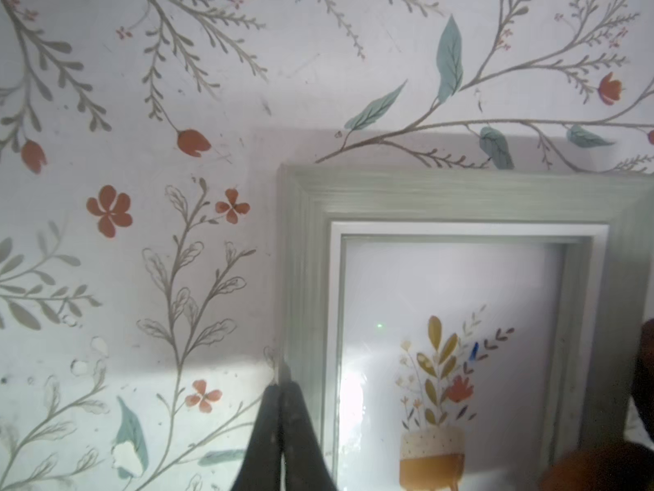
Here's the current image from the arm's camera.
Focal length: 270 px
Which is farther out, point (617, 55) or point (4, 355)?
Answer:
Point (617, 55)
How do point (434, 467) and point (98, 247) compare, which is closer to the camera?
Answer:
Point (98, 247)
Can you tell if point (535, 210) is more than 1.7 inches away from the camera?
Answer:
Yes
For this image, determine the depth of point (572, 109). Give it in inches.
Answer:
4.7 inches
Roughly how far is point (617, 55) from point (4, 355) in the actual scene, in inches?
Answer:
10.0 inches
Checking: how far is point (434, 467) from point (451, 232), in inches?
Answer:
3.8 inches
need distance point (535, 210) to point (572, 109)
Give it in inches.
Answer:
1.7 inches
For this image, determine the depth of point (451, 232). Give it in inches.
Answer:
4.0 inches
